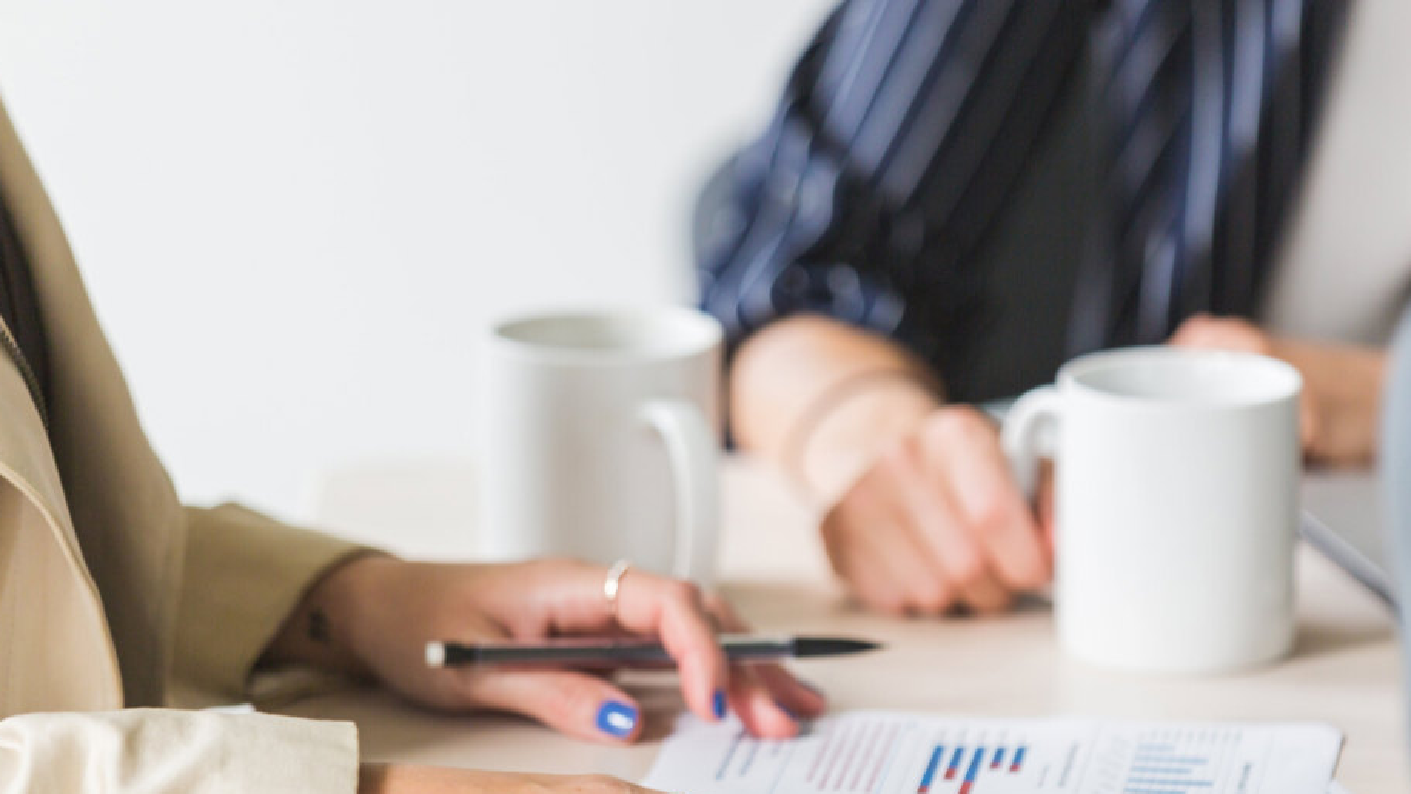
Can the hand, opened 16 cm, get around the white ceramic mug located at <1168, 506>? Return JSON.
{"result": true}
Give me the range from the camera to the white ceramic mug located at <1168, 506>. (Unit: cm) Return JSON.
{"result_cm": 82.3}
Not the length, the width: how wide is the black ballpoint pen (cm)? Return JSON.
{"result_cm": 0.8}
wondering how long the mug handle located at <689, 484> is
(Unit: cm) Return JSON.
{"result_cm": 6.4}
